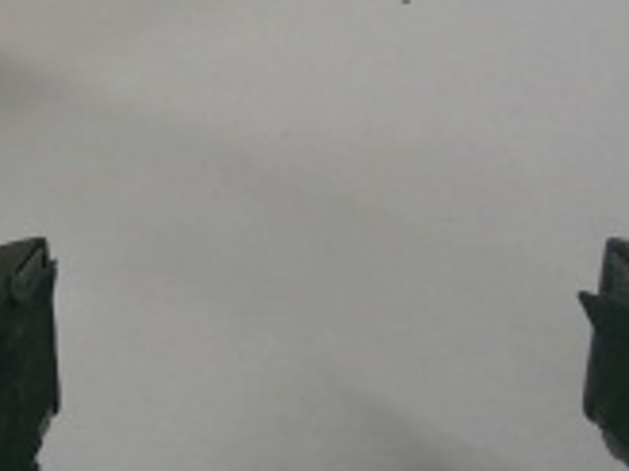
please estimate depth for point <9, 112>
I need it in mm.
Approx. 179 mm.
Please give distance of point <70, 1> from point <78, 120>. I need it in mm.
Approx. 42 mm.
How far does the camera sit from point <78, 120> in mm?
Approx. 177 mm.
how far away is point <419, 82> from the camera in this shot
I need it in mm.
Approx. 184 mm.
